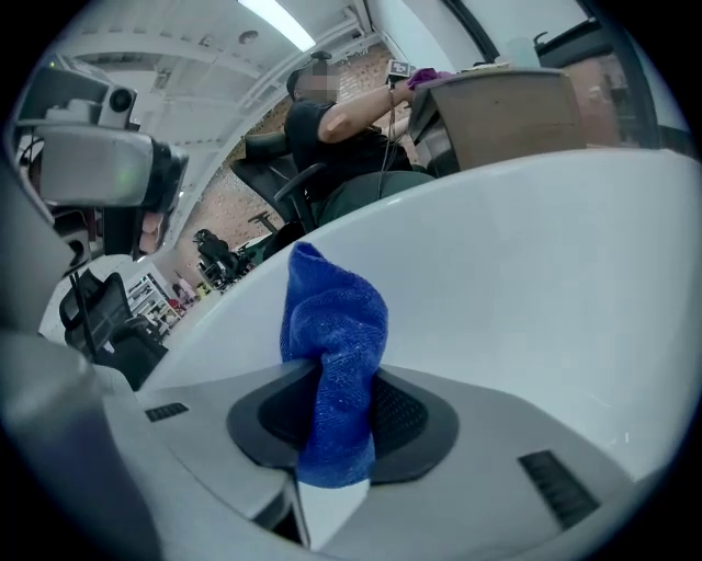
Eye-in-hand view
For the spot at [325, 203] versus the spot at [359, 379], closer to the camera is the spot at [359, 379].
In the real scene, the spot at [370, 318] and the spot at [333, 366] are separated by 3.4 cm, point to point.
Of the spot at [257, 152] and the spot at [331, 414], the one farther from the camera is the spot at [257, 152].
